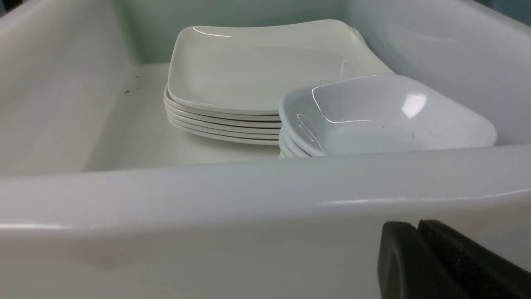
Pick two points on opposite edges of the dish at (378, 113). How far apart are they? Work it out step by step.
Real size ≈ 12.9 cm
Edges: (281, 118), (468, 109)
Size in the image = √((468 − 281)² + (118 − 109)²) = 187 px
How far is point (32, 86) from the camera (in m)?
0.317
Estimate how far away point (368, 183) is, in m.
0.131
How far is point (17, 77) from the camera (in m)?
0.297
